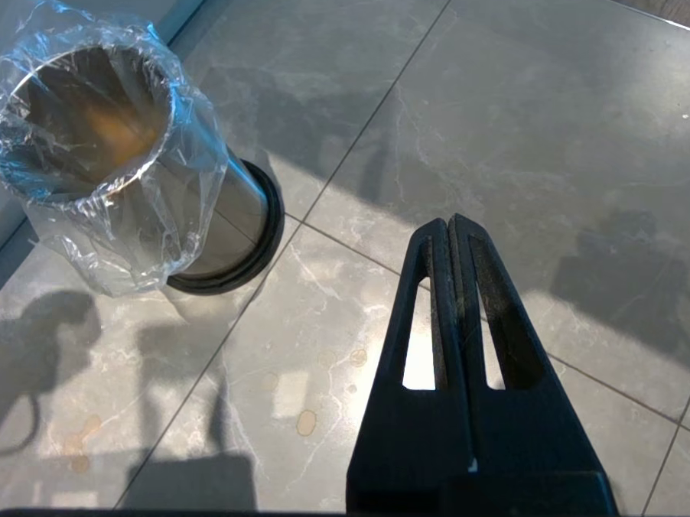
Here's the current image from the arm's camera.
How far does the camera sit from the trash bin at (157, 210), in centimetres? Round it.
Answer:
51 centimetres
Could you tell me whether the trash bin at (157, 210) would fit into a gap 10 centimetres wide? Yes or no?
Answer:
No
